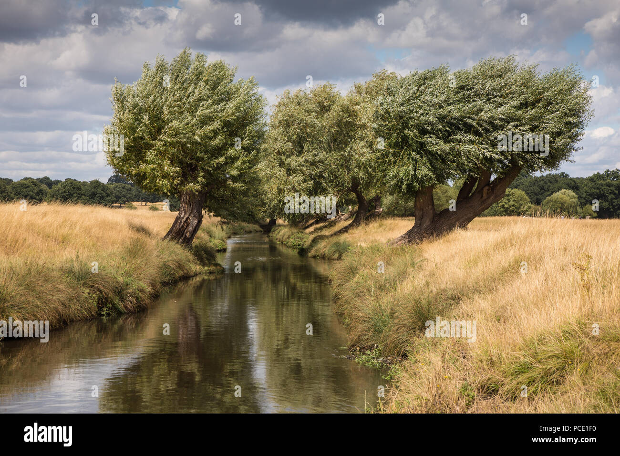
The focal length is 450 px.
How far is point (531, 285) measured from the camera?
10.2 metres

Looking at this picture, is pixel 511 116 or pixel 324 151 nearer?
pixel 511 116

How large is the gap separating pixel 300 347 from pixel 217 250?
2967 cm

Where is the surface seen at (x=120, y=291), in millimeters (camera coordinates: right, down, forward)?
(-6940, 2331, 16609)

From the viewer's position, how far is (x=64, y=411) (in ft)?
26.4

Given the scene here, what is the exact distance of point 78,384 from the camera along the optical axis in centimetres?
945

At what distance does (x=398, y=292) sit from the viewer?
13281mm

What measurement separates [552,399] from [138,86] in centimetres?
2579

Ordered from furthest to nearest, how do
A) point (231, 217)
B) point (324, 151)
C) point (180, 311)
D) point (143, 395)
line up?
point (324, 151) → point (231, 217) → point (180, 311) → point (143, 395)

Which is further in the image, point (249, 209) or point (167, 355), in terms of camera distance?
point (249, 209)

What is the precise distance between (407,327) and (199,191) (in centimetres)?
1893

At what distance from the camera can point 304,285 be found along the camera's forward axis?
2423 cm

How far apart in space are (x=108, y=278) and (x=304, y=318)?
710cm

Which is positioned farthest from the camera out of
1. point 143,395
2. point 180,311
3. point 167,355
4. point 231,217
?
point 231,217

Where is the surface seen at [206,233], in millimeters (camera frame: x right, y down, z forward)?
(-10128, 491, 44500)

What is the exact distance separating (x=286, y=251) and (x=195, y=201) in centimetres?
2000

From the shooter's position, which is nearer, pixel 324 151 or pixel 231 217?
pixel 231 217

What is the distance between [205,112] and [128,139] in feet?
14.9

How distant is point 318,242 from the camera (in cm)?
4231

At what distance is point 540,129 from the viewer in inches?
1003

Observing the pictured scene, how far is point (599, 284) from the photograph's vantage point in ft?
29.0

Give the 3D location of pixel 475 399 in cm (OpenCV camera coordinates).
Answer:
(259, 268, 710)

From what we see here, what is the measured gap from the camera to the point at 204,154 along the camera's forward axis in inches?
988
